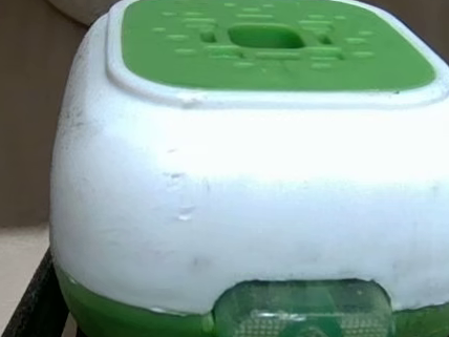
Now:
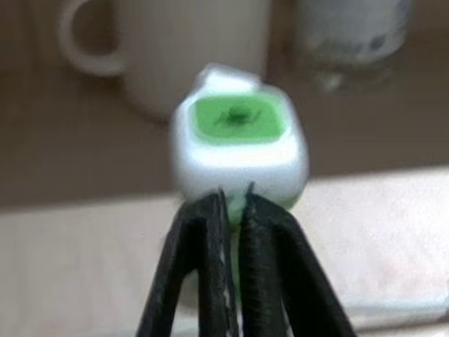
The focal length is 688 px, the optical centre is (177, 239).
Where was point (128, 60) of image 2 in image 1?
out of view
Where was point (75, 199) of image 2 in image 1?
out of view
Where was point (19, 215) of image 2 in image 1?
out of view
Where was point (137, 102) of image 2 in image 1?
out of view
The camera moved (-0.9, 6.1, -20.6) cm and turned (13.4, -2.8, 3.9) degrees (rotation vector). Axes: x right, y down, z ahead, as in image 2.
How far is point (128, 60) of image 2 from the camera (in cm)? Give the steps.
Match in image 1: out of view, so can't triangulate
Depth by eye ≈ 41.4 cm
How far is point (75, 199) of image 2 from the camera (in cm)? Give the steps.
Match in image 1: out of view, so can't triangulate
Depth by eye ≈ 37.9 cm
